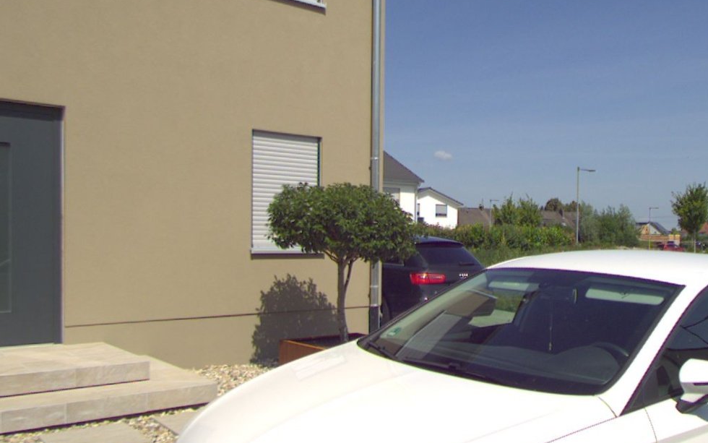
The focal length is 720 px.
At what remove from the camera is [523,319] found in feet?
13.7

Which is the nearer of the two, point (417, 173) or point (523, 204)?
point (417, 173)

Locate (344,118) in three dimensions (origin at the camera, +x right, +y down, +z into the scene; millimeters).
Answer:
(-89, -1231, 9014)

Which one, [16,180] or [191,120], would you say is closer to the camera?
[16,180]

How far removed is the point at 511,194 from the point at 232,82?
57.8m

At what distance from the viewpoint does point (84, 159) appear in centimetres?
726

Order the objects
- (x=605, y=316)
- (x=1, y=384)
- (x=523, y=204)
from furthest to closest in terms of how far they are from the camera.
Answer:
(x=523, y=204) > (x=1, y=384) > (x=605, y=316)

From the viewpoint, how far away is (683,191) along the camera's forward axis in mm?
46549

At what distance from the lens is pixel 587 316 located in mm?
3823

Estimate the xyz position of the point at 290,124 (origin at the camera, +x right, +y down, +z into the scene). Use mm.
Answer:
(-715, -1087, 8602)

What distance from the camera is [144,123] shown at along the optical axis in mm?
7617

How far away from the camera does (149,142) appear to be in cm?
764

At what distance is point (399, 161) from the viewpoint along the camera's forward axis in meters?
56.5

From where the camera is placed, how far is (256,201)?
8392 mm

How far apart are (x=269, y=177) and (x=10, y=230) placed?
269 centimetres

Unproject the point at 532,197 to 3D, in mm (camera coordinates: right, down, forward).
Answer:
(19740, -2505, 77584)

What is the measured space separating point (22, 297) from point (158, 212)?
1.47 meters

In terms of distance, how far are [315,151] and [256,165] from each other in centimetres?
80

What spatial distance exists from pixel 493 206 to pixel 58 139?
59.5 meters

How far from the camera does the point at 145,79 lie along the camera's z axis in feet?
25.0

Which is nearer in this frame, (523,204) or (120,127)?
(120,127)

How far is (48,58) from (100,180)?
1.16 meters

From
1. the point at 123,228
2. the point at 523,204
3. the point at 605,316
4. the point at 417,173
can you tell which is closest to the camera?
the point at 605,316
